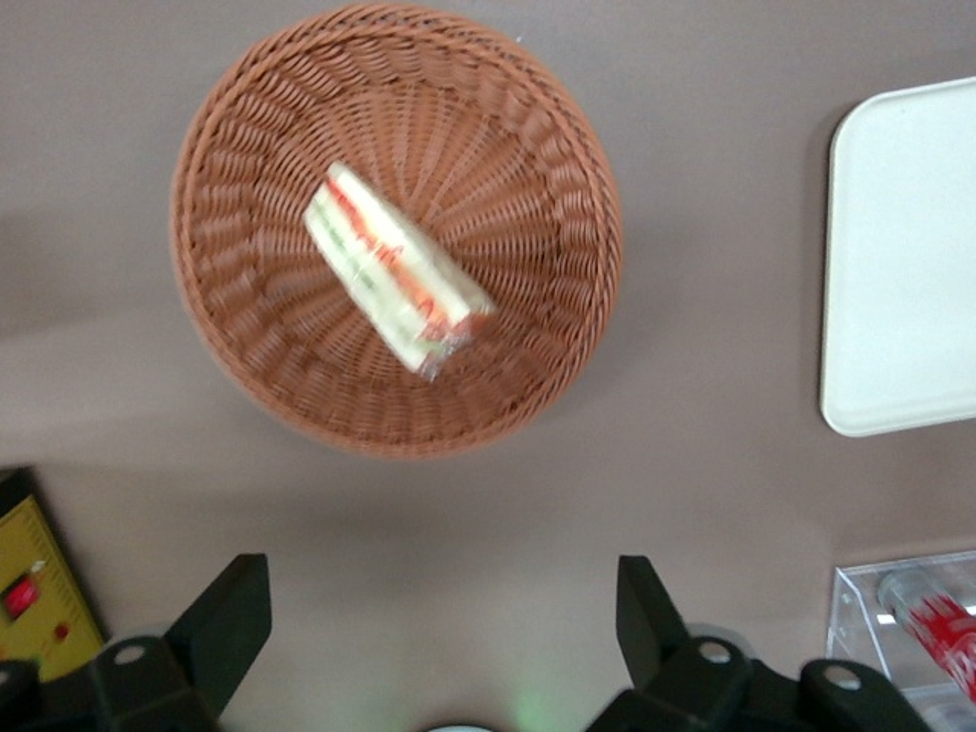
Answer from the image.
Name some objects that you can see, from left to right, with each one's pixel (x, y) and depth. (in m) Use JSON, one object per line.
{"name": "yellow black box", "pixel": [46, 618], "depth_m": 0.487}
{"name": "brown wicker basket", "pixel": [447, 116], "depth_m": 0.395}
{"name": "clear plastic container", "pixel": [860, 629], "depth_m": 0.580}
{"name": "white plastic tray", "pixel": [900, 327], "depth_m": 0.470}

